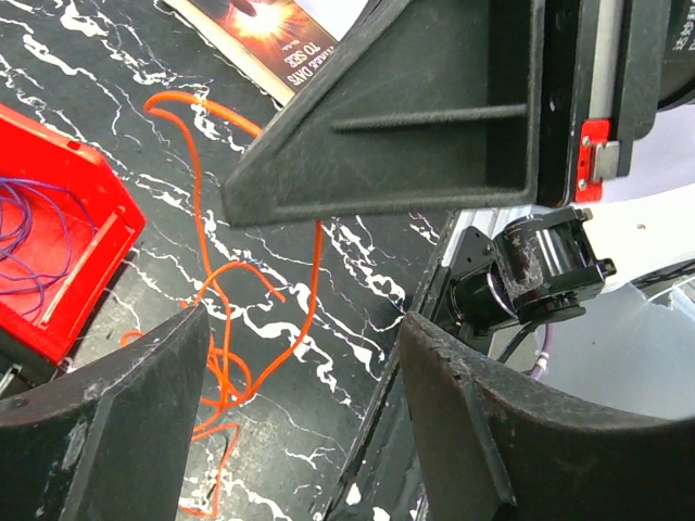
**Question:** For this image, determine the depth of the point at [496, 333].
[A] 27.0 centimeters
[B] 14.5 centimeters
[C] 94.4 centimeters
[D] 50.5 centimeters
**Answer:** D

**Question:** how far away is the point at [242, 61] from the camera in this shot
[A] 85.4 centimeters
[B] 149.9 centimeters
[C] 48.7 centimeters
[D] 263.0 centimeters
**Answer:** C

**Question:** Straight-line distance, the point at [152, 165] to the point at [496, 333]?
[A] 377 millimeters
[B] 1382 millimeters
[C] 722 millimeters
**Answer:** A

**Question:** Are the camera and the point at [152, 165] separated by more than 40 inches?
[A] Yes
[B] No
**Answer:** B

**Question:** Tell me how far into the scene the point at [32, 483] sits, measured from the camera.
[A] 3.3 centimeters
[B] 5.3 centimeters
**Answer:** B

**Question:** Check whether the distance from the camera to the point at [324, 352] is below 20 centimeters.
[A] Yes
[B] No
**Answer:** B

